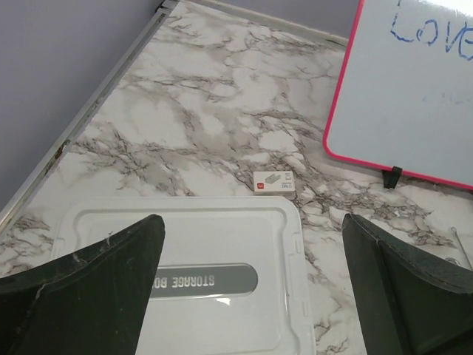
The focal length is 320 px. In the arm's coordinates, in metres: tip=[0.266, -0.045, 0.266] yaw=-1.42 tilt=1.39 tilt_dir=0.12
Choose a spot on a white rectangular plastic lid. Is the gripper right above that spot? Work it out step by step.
White rectangular plastic lid: at (198, 237)
Going straight down, the gripper lands at: (231, 303)
Gap right in the image ~ -0.044 m
Gap up in the image ~ 0.076 m
Image right, in the arm's axes = (cos(yaw), sin(yaw)) = (cos(-1.42), sin(-1.42)) = (0.150, -0.989)
Image up, in the arm's axes = (-sin(yaw), cos(yaw)) = (0.989, 0.150)
Move = gap right * image right + gap up * image up = -0.044 * (0.150, -0.989) + 0.076 * (0.989, 0.150) = (0.069, 0.055) m
New position = tip + move = (0.266, -0.045) + (0.069, 0.055) = (0.335, 0.010) m
Distance to move = sqrt(0.069**2 + 0.055**2) = 0.088 m
Lined up (within 0.02 m)? 0.088 >= 0.02, so no
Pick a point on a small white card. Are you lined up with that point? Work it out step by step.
Small white card: at (273, 181)
Going straight down, the gripper lands at: (231, 303)
Gap right in the image ~ 0.049 m
Gap up in the image ~ 0.155 m
Image right, in the arm's axes = (cos(yaw), sin(yaw)) = (cos(-1.42), sin(-1.42)) = (0.150, -0.989)
Image up, in the arm's axes = (-sin(yaw), cos(yaw)) = (0.989, 0.150)
Move = gap right * image right + gap up * image up = 0.049 * (0.150, -0.989) + 0.155 * (0.989, 0.150) = (0.161, -0.025) m
New position = tip + move = (0.266, -0.045) + (0.161, -0.025) = (0.427, -0.070) m
Distance to move = sqrt(0.161**2 + (-0.025)**2) = 0.163 m
Lined up (within 0.02 m)? 0.163 >= 0.02, so no
